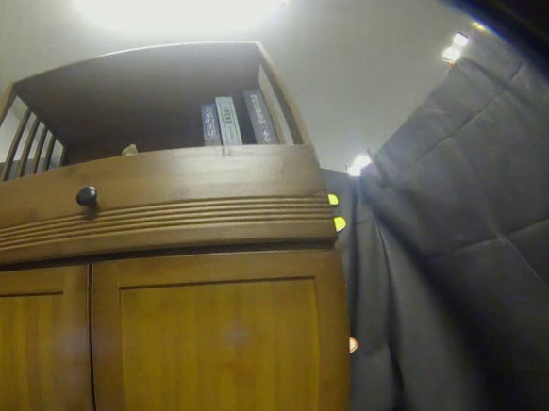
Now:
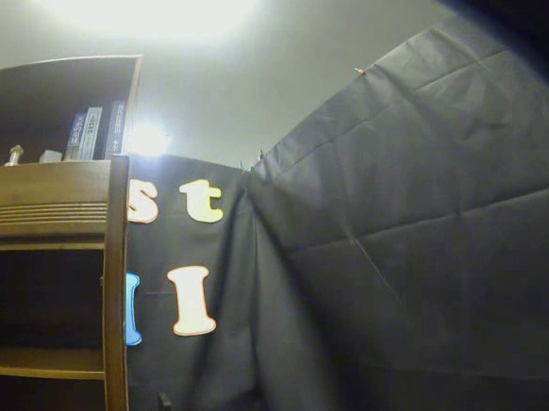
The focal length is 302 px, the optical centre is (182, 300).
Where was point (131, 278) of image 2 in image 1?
hidden
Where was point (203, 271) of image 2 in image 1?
hidden
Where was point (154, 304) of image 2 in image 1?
hidden
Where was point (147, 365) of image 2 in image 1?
hidden
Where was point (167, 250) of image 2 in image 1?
hidden
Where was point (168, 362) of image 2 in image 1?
hidden
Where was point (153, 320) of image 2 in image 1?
hidden
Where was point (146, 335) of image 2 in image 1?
hidden
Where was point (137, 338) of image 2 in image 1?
hidden
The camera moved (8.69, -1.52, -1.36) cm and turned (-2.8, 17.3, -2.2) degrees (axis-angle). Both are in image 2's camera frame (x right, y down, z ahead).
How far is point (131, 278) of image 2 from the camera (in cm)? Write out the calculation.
Match in image 1: hidden, so can't triangulate
Depth by eye ≈ 110.3 cm
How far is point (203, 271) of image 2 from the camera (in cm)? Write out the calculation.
Match in image 1: hidden, so can't triangulate
Depth by eye ≈ 124.6 cm
